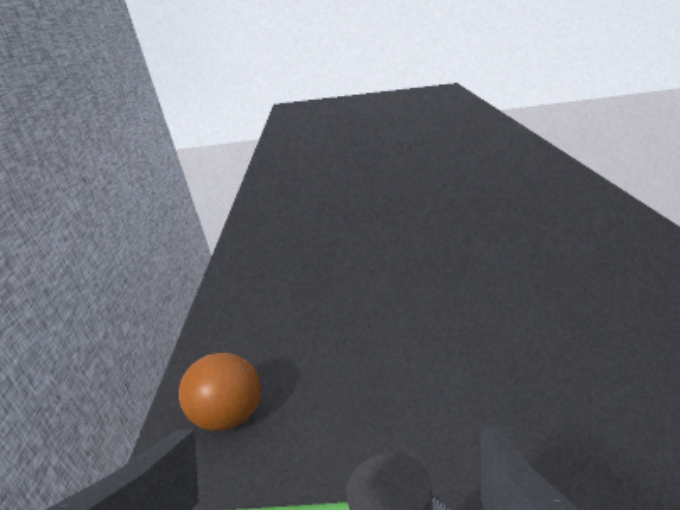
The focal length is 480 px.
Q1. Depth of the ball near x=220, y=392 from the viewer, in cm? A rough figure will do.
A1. 34 centimetres

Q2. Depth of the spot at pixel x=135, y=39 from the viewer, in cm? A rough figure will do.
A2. 148 centimetres

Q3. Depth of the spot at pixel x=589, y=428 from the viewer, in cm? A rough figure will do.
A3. 30 centimetres

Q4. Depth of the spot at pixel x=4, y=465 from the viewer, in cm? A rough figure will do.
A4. 69 centimetres

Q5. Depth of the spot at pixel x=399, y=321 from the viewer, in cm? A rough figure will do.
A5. 45 centimetres

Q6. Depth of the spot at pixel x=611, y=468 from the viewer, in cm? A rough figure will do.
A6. 27 centimetres

